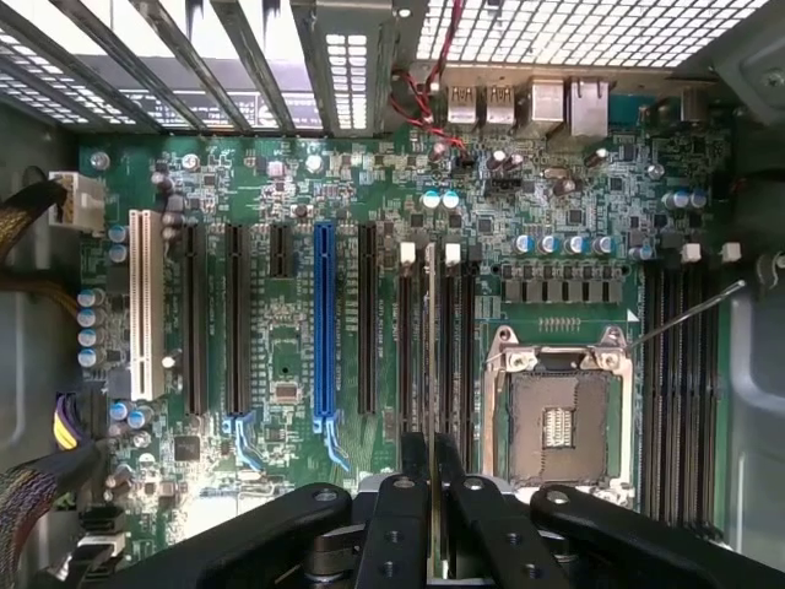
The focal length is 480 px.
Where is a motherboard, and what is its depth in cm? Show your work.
Pixel: (303, 301)
Edge pixels: (83, 350), (645, 308)
Size in pixels = √((645 − 83)² + (350 − 308)²) = 564 px
Real size ≈ 27.1 cm
Depth = focal length × real size / size in pixels = 480 × 27.1 / 564 = 23.1 cm
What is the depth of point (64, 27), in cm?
13.7
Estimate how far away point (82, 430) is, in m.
0.192
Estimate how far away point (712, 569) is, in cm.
7.5
